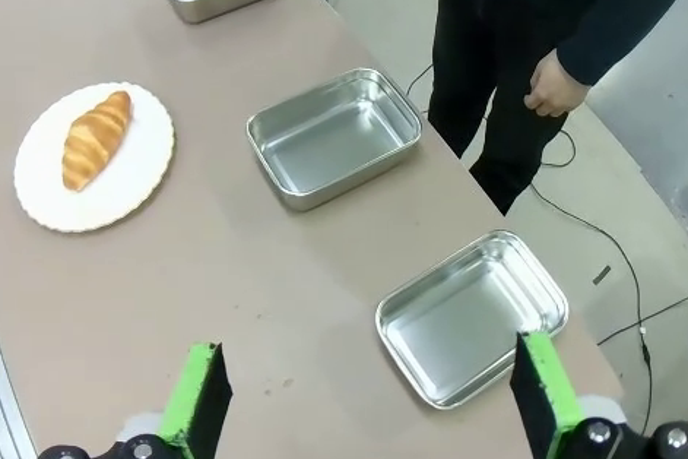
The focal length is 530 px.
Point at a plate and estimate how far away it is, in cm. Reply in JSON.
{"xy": [132, 176], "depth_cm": 61.3}
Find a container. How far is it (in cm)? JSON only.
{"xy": [450, 325], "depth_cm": 55.1}
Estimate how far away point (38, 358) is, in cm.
51.5
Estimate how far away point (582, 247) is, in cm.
158.5
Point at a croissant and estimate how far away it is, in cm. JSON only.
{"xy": [97, 135], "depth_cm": 60.2}
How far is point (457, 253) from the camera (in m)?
0.537
